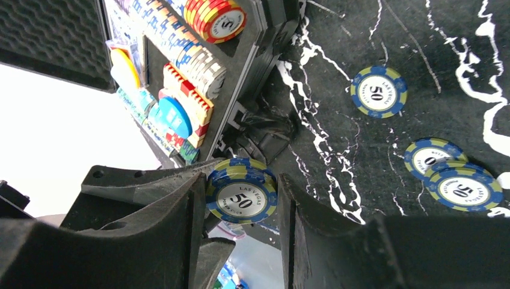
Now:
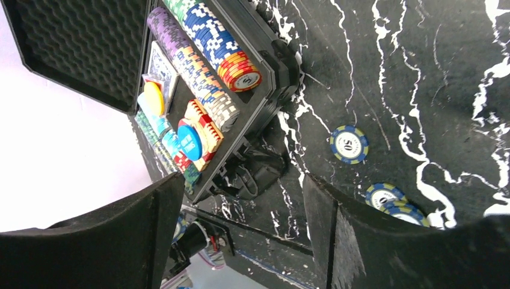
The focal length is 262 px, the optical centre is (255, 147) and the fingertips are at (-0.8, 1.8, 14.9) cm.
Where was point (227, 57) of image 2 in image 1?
out of view
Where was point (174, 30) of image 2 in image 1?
out of view
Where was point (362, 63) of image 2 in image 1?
out of view
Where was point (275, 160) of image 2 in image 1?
[282, 125]
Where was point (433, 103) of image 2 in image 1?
out of view
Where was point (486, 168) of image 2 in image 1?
out of view
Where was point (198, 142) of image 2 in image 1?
[184, 116]
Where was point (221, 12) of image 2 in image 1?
out of view
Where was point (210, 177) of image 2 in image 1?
[209, 153]
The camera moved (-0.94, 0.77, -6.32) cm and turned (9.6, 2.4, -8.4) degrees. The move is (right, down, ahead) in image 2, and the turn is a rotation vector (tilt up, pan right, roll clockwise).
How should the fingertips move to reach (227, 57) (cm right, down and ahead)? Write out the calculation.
In image 1: out of view, so can't triangulate
Depth by eye ≈ 24.8 cm
Right of the camera = (x - centre x) * depth / focal length = (227 - 255) * 24.8 / 262 = -2.7 cm
Down from the camera = (y - centre y) * depth / focal length = (57 - 147) * 24.8 / 262 = -8.5 cm
Offset = (right, down, depth) - fingertips = (-2.7, -8.5, 24.8) - (-0.8, 1.8, 14.9) = (-1.9, -10.3, 9.9) cm
Between the fingers? no
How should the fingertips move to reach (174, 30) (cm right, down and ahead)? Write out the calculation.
In image 1: out of view, so can't triangulate
Depth by eye ≈ 30.7 cm
Right of the camera = (x - centre x) * depth / focal length = (174 - 255) * 30.7 / 262 = -9.5 cm
Down from the camera = (y - centre y) * depth / focal length = (30 - 147) * 30.7 / 262 = -13.7 cm
Offset = (right, down, depth) - fingertips = (-9.5, -13.7, 30.7) - (-0.8, 1.8, 14.9) = (-8.7, -15.5, 15.8) cm
Between the fingers? no
